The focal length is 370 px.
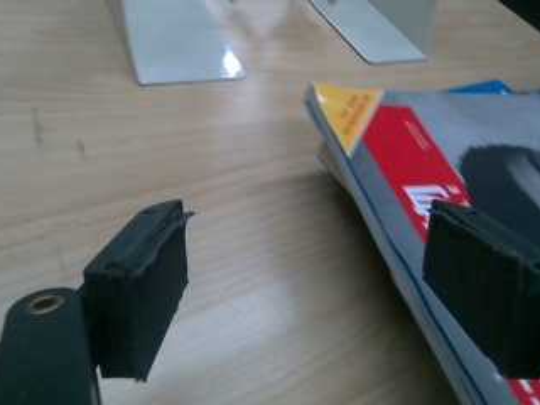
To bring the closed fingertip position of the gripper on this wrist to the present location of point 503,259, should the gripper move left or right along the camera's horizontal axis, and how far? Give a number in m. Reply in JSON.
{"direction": "right", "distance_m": 0.037}

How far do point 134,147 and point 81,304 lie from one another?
175mm

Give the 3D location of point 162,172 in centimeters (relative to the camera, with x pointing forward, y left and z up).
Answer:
(21.9, 6.4, 1.8)

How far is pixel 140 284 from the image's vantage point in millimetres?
68

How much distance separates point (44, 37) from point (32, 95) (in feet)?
0.202

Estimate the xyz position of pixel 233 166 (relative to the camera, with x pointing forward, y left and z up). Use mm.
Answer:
(236, 24, 23)

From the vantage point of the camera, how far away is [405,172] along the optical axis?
0.186m

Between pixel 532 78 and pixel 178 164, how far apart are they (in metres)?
0.442

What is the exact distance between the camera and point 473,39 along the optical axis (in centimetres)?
45.7

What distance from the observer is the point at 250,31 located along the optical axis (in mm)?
333

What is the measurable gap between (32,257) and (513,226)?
236 millimetres

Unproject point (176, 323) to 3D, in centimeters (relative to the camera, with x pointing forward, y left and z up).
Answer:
(17.1, 4.4, -5.7)

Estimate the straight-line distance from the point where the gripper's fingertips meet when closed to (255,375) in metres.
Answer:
0.091

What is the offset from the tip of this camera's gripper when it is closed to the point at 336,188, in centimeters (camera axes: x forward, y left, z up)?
(13.5, -3.6, 1.7)

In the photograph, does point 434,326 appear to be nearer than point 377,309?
Yes

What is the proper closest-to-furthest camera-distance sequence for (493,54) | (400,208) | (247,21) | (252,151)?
(400,208) → (252,151) → (247,21) → (493,54)

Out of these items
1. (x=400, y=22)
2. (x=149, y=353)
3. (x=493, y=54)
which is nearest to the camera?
(x=149, y=353)

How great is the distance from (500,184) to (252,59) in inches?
8.26

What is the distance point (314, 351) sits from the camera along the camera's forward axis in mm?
180

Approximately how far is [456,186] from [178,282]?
0.159 meters

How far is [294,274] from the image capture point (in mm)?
202

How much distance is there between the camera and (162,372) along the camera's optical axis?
158 millimetres

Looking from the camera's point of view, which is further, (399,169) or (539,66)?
(539,66)

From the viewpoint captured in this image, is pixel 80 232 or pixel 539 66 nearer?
pixel 80 232

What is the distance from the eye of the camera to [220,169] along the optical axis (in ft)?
0.760

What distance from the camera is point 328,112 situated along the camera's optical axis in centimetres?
19.6

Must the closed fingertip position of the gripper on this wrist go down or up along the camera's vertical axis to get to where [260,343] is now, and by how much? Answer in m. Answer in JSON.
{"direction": "down", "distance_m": 0.060}
